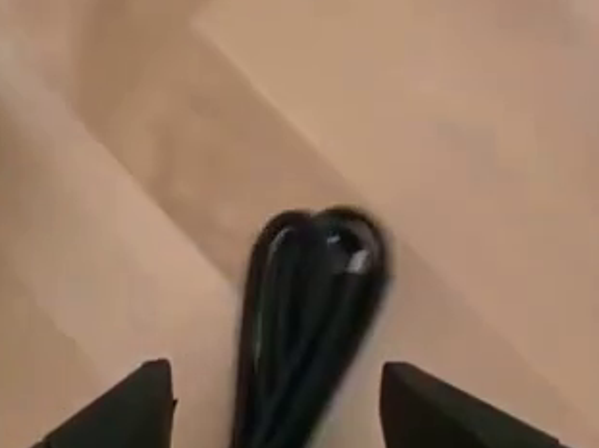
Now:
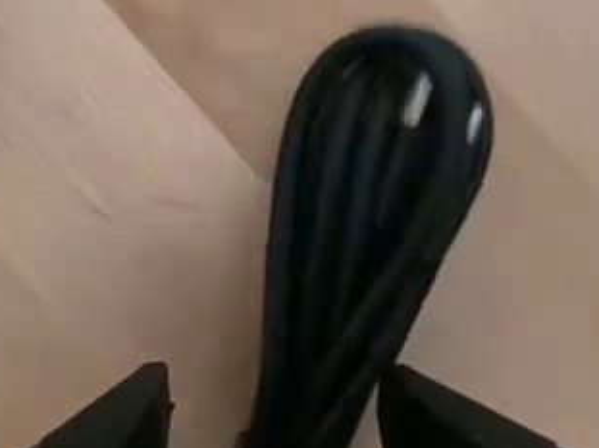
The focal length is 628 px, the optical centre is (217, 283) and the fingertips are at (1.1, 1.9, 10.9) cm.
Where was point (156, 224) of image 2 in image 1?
[179, 331]
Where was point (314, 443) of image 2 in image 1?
out of view
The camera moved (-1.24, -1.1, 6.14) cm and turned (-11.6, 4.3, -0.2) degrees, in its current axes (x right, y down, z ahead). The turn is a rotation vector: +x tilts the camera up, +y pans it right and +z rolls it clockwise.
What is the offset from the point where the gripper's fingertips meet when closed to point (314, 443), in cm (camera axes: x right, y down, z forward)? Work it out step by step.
In image 1: out of view, so can't triangulate
Depth by eye ~ 10.6 cm
Right of the camera = (x - centre x) * depth / focal length = (314 - 217) * 10.6 / 628 = 1.6 cm
Down from the camera = (y - centre y) * depth / focal length = (443 - 283) * 10.6 / 628 = 2.7 cm
Offset = (right, down, depth) - fingertips = (1.6, 2.7, 10.6) - (1.1, 1.9, 10.9) = (0.5, 0.8, -0.3) cm
Would closing now pinch that exact spot? yes
